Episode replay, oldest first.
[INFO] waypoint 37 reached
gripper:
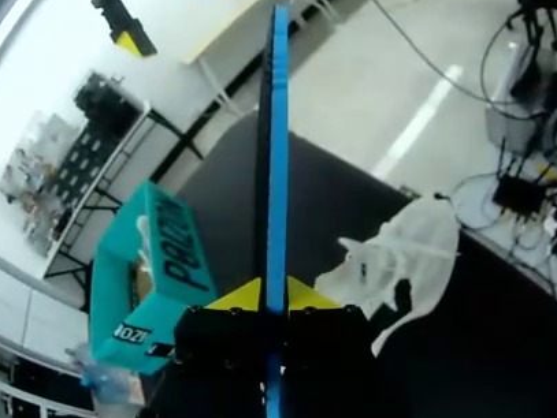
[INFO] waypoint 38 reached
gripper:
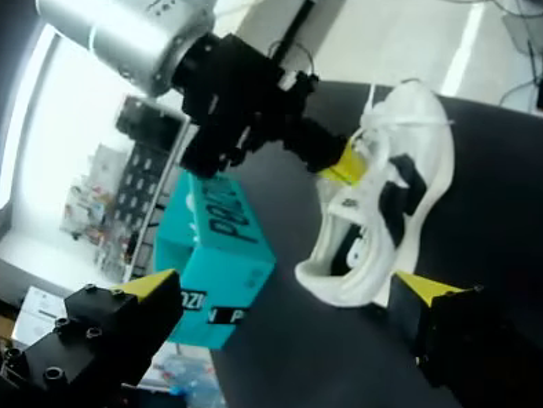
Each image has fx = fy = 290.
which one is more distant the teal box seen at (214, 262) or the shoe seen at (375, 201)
The teal box is farther.
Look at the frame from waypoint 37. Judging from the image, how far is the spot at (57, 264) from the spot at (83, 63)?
256 centimeters
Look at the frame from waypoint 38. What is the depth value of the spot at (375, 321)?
About 33 centimeters from the camera.
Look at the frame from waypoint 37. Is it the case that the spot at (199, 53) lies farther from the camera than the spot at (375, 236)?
Yes.
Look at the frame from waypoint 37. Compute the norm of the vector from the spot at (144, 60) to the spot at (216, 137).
That's roughly 113 centimeters.
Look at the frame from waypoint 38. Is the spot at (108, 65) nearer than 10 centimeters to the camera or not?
No.
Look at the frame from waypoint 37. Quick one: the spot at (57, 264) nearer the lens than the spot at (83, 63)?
No.
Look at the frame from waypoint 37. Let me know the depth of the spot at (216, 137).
Approximately 290 centimeters.
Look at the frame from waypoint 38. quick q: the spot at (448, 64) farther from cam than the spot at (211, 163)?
Yes.
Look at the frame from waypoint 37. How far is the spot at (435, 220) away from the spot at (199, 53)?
Straight line: 246 centimeters.
